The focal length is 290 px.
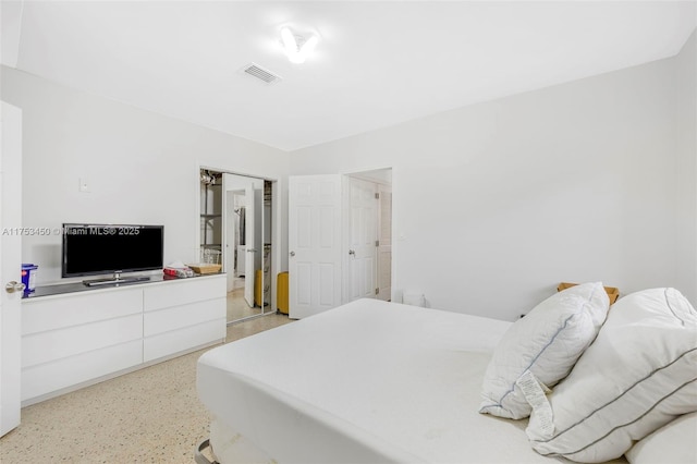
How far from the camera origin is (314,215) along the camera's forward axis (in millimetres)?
4164

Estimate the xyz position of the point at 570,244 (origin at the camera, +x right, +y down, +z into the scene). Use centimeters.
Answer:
(200, 11, 261)

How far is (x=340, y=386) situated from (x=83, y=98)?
336 cm

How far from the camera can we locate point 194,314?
297 centimetres

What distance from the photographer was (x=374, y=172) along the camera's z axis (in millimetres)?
4305

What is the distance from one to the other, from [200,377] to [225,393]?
8.6 inches

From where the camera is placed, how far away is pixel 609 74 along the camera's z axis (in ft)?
8.03

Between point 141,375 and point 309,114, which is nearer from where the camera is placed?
point 141,375

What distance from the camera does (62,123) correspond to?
8.30 feet

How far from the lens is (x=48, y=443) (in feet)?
5.57

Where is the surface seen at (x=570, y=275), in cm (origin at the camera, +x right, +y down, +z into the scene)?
(201, 39, 262)

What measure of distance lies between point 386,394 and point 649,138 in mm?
2912

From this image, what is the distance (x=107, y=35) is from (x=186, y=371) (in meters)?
2.65

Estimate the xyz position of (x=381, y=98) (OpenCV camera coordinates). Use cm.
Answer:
(34, -135, 294)

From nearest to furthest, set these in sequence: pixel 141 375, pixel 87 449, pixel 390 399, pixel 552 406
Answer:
pixel 552 406 → pixel 390 399 → pixel 87 449 → pixel 141 375

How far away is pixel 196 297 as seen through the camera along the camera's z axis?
2.99 m

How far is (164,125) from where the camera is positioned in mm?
3172

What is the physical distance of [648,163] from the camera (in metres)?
2.32

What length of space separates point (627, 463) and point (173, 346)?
3.21 meters

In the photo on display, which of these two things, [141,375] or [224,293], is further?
[224,293]

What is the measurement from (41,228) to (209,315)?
1.57 meters

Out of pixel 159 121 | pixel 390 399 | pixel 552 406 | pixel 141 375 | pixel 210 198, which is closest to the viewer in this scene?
pixel 552 406

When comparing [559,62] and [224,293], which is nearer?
[559,62]
